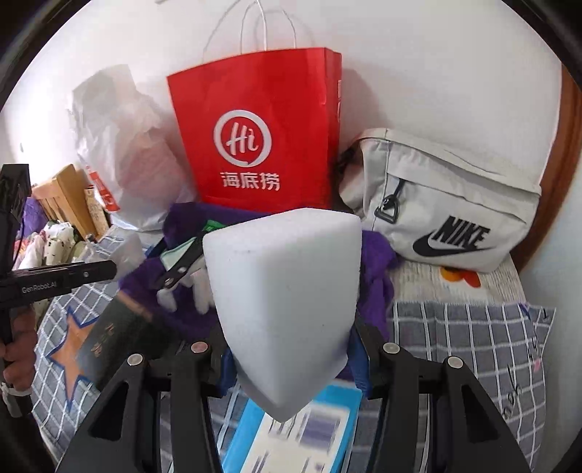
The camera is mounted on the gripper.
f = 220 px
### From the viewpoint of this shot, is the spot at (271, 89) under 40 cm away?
yes

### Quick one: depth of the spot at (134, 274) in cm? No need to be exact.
The camera is 26 cm from the spot at (134, 274).

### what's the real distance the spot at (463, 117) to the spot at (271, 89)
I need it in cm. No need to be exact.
I get 32 cm.

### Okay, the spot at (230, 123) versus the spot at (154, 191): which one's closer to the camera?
Closer: the spot at (230, 123)

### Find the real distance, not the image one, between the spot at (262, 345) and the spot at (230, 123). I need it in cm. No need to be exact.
Somewhere around 28 cm.

